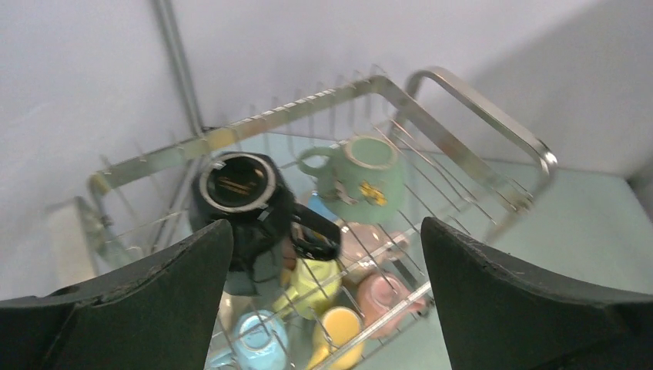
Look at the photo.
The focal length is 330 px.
If the camera were centred on the green mug located at 359,176 and should pan to centre the black mug located at 243,196, which pan direction would be an error, right or left?
Right.

After swapping the black mug located at 243,196 with the green mug located at 359,176, is the green mug located at 359,176 on the right or left side of the black mug located at 243,196, as seen by the camera?
Left.

